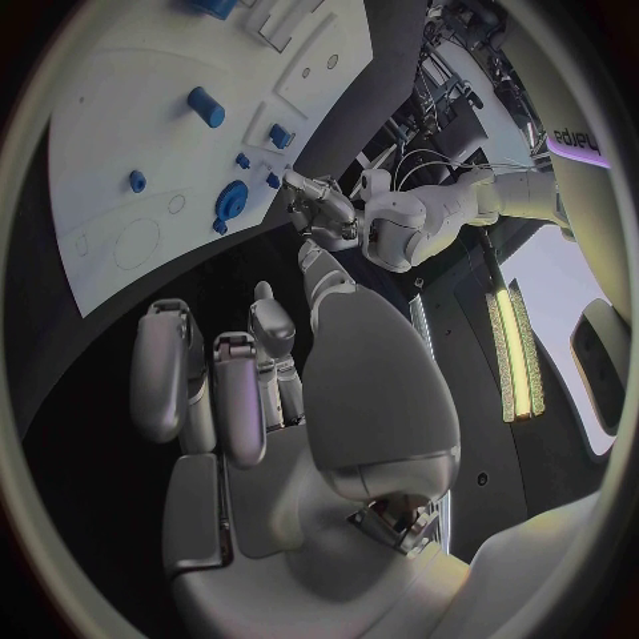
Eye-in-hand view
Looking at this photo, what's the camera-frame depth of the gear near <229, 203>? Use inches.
9.5 in

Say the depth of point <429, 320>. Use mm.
2054 mm

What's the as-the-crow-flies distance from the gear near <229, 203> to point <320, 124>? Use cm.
22.2 cm

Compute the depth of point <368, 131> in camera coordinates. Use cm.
46.7 cm

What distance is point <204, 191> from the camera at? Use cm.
19.3 cm

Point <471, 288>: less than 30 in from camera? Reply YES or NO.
NO

